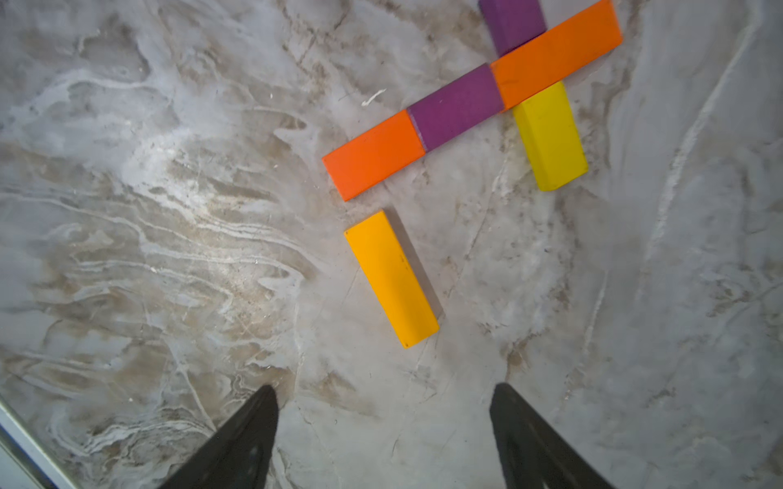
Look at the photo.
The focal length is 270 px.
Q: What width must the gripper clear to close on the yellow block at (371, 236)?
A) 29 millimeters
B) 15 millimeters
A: A
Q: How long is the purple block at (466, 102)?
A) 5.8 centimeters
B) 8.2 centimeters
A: A
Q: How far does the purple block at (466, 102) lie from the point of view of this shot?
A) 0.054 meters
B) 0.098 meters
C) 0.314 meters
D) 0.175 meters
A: D
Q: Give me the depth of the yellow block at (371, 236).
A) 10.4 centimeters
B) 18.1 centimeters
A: B
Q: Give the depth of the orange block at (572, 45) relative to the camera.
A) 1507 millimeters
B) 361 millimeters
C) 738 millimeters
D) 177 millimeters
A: D
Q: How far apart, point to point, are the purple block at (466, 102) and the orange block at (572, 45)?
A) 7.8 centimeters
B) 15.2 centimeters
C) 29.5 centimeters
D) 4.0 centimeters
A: A
